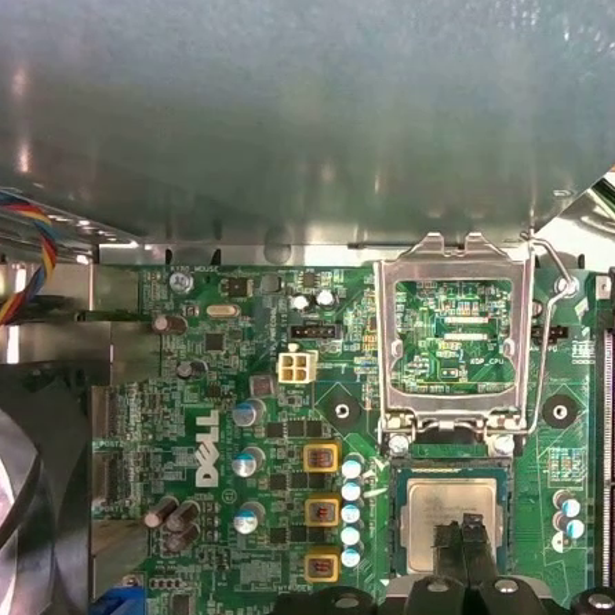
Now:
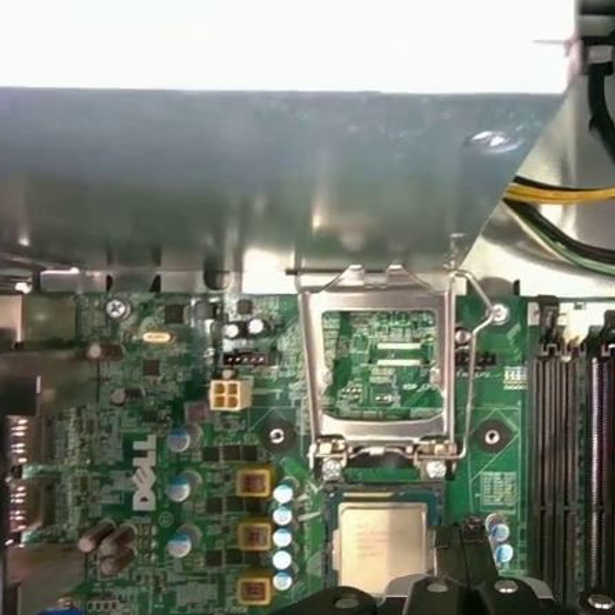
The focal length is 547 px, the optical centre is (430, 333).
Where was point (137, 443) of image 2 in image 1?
[199, 418]
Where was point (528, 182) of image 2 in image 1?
hidden
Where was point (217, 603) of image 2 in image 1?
[280, 581]
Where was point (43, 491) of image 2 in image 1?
[106, 466]
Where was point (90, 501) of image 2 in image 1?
[152, 477]
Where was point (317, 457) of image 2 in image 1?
[385, 432]
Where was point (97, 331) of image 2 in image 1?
[159, 305]
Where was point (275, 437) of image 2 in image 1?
[340, 412]
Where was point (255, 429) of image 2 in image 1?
[320, 404]
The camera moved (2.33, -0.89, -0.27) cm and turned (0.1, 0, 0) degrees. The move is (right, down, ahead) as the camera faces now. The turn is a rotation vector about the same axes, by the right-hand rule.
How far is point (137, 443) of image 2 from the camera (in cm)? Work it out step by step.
Match in image 1: (199, 418)
Lens distortion: small
Without the rotation = (199, 418) rotated by (-0.1, 0, 0) degrees = (199, 419)
Parallax in x = 199 - 137 = 62 px
Pixels from centre = 199 - 430 = -231 px
Depth = (focal length * move right - pixels from centre * move ahead) / parallax = (547 * 2.33 - (-231) * (-0.27)) / 62 = (1274.51 - 62.37) / 62 = 1212.14 / 62 = 19.6 cm
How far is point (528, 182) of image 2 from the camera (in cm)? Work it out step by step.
Match in image 1: hidden, so can't triangulate
Depth by eye ≈ 17.3 cm
